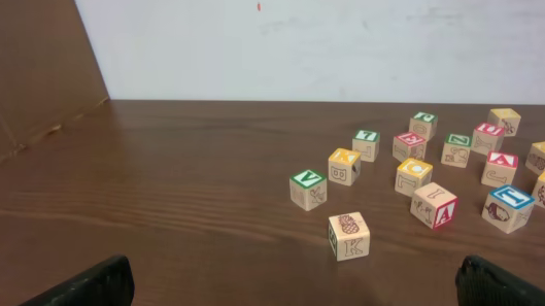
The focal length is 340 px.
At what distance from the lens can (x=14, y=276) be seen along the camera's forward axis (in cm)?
32.6

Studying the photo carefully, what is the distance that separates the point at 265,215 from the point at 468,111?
1.286 feet

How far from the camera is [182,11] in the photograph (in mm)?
606

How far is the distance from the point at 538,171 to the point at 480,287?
1.275ft

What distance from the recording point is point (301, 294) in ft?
0.906

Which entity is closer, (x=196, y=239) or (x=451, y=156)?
(x=196, y=239)

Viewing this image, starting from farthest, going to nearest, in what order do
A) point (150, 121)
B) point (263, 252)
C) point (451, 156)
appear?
point (150, 121) > point (451, 156) > point (263, 252)

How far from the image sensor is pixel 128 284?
96 millimetres

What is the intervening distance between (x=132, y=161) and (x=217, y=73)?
246 millimetres

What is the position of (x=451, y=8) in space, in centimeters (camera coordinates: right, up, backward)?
(27.4, 22.0, -49.5)

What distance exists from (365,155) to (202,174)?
0.215 metres

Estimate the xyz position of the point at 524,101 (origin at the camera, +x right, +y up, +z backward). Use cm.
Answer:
(42.3, 8.7, -53.4)

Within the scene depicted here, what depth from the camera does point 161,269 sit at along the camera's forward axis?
0.315 meters

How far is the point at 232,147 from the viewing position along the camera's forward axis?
0.500m

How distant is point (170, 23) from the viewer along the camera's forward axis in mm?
623

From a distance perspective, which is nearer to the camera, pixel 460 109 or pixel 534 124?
pixel 534 124

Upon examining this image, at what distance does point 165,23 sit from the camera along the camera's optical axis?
2.055 feet

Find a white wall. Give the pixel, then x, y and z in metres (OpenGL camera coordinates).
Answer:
(373, 33), at (0.166, 0.196, -0.543)
